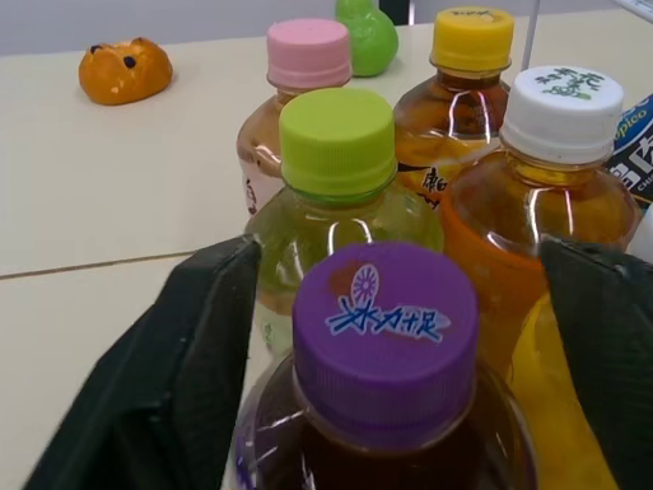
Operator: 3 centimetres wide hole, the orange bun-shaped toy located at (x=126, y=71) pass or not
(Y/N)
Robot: N
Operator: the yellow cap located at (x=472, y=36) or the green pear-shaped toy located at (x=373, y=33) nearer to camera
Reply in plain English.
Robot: the yellow cap
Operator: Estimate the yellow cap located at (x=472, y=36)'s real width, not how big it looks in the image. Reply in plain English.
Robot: About 2.8 centimetres, judging by the image.
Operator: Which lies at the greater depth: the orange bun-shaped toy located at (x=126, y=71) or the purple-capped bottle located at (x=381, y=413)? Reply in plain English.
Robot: Looks like the orange bun-shaped toy.
